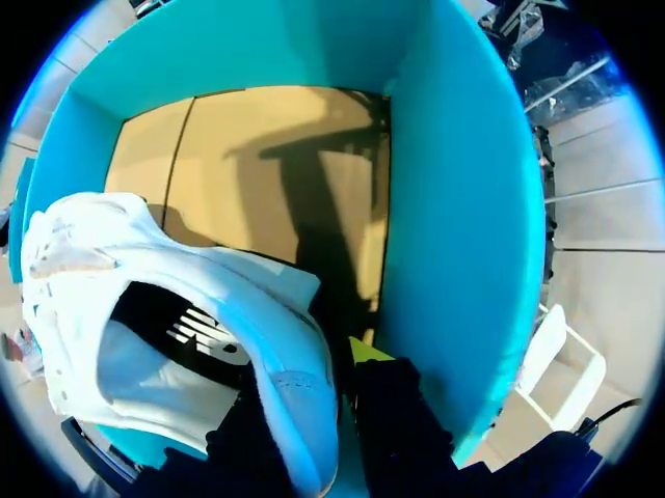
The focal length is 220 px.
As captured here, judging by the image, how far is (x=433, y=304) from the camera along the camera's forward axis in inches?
3.58

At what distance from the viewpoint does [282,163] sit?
0.557 feet

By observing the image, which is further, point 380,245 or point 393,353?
point 380,245

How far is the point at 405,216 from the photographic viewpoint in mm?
135

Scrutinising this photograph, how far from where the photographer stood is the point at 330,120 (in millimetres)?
170

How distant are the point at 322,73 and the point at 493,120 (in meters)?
0.166

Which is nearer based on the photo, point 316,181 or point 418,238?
point 418,238

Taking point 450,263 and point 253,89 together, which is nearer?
point 450,263

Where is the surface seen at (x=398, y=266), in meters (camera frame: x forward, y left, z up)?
(0.143, -0.046, -0.008)

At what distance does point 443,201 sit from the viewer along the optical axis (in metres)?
0.088

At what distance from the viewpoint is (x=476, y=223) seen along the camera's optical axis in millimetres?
64

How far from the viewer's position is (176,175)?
0.167 meters

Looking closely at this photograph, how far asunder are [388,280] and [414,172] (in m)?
0.080

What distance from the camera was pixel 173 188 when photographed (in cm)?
16.7

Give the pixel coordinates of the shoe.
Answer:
[177,310]

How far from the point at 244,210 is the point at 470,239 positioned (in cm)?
16.2

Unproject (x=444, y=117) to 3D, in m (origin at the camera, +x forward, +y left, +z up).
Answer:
(0.079, -0.054, 0.065)

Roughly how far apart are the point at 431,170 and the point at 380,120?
10.8 cm
